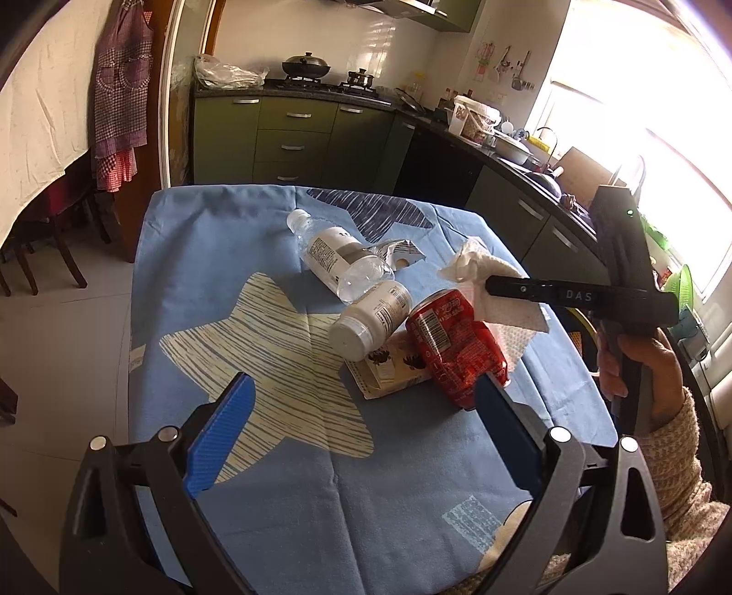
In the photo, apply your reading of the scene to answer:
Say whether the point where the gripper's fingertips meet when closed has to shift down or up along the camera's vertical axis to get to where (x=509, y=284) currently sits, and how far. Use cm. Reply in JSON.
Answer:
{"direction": "up", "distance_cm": 4.8}

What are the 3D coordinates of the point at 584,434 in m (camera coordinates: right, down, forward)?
(0.301, 0.183, 0.261)

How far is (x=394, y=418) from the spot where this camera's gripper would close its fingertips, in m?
0.13

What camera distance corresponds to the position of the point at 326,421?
222 mm

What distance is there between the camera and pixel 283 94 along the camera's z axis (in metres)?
1.27

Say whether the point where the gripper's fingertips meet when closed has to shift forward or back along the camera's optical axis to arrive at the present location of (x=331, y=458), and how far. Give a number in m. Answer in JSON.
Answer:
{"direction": "forward", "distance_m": 0.068}

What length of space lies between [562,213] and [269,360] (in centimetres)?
100.0

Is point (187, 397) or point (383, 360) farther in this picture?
point (383, 360)

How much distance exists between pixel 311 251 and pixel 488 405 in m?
0.26

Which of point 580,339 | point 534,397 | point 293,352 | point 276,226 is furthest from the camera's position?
point 580,339

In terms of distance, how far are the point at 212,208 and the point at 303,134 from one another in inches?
56.64

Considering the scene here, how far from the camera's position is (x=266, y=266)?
33.2 centimetres

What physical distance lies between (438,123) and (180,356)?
175.3cm

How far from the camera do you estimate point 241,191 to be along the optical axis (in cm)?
40.0

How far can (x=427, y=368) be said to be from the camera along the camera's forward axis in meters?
0.26

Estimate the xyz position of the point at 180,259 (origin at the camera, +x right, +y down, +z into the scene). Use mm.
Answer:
(-233, -52, 302)

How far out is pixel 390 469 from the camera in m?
0.20

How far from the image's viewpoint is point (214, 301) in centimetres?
27.5

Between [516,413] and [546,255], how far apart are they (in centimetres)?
100.9

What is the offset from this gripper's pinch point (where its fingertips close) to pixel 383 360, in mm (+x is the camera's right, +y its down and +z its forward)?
(19, 23, 132)

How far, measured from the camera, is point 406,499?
18.6cm

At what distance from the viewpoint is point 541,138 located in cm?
123.7

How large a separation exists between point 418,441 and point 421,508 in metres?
0.06

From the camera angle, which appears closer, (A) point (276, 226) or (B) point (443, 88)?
(A) point (276, 226)

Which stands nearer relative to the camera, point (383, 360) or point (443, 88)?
point (383, 360)

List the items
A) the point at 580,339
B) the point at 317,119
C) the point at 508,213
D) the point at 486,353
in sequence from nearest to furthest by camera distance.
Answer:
the point at 486,353 → the point at 580,339 → the point at 508,213 → the point at 317,119

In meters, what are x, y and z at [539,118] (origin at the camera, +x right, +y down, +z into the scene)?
(1.107, -1.137, 1.236)
